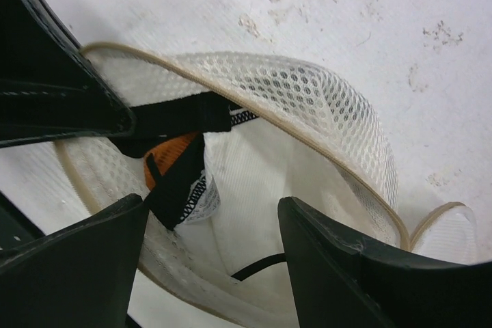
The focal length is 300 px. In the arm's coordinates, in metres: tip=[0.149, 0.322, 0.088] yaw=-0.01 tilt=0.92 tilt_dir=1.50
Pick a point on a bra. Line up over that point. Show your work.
Bra: pixel (172, 160)
Spot straight below the gripper: (209, 197)
Gap right in the image ≈ -0.020 m
Gap up in the image ≈ 0.020 m
Image right, in the arm's axes = (cos(yaw), sin(yaw)) = (cos(-0.01), sin(-0.01)) = (1.000, -0.010)
Image up, in the arm's axes = (-sin(yaw), cos(yaw)) = (0.010, 1.000)
Move = gap right * image right + gap up * image up = -0.020 * (1.000, -0.010) + 0.020 * (0.010, 1.000) = (-0.020, 0.020) m
Target = tip + move = (0.149, 0.322) + (-0.020, 0.020) = (0.129, 0.342) m
Distance to move = sqrt((-0.020)^2 + 0.020^2) = 0.028 m
Lined up before moving (within 0.02 m)? 0.028 >= 0.02, so no
